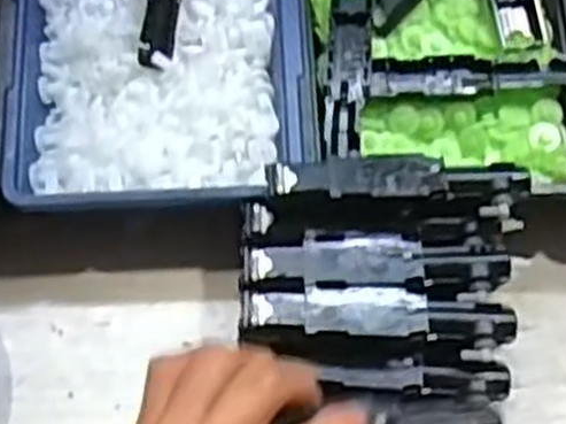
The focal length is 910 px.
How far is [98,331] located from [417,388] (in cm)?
16.1

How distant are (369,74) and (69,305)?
0.19 metres

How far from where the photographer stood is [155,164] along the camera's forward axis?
45.7cm

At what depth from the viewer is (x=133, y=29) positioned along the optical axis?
48.4cm

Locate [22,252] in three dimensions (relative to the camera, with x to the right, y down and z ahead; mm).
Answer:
(-138, 21, 478)

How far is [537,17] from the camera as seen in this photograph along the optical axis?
486 millimetres

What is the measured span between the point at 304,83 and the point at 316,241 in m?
0.09

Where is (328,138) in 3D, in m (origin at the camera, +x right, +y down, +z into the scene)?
(0.022, -0.036, 0.449)

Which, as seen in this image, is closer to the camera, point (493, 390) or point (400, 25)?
point (493, 390)

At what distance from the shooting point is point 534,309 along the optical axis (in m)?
0.48

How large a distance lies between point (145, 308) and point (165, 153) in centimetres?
8.0

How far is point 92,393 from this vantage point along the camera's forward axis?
1.436ft

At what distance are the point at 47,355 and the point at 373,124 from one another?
202 mm

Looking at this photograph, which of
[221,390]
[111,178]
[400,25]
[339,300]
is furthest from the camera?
[400,25]

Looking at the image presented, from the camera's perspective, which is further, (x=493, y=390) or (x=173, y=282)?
(x=173, y=282)

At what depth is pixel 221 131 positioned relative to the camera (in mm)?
463

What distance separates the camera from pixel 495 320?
40.7 centimetres

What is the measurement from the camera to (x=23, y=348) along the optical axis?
0.45m

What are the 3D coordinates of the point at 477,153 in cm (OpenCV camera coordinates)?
(9.8, -3.0, 46.7)

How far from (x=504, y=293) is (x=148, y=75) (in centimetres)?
22.0

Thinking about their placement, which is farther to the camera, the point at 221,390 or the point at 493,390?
the point at 493,390

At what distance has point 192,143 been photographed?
18.18 inches

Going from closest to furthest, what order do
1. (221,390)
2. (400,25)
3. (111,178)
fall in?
(221,390) < (111,178) < (400,25)
